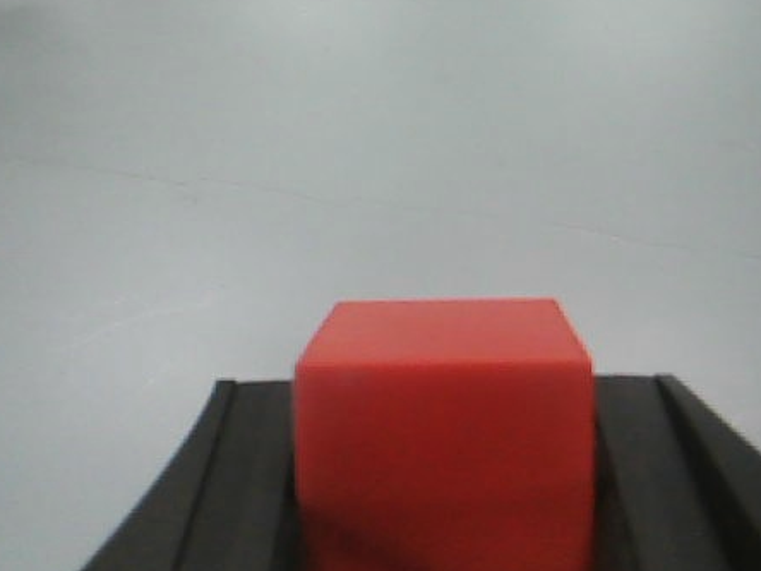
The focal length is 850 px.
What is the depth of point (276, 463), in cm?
9.0
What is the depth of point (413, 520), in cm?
8.9
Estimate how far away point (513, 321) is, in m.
0.098
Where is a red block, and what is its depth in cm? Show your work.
Position in the image: (444, 472)
Edge pixels: (297, 470), (593, 470)
Size in pixels = 593 - 297 = 296 px
True size ~ 3.1 cm
Distance = focal length * true size / size in pixels = 850 * 3.1 / 296 = 8.9 cm
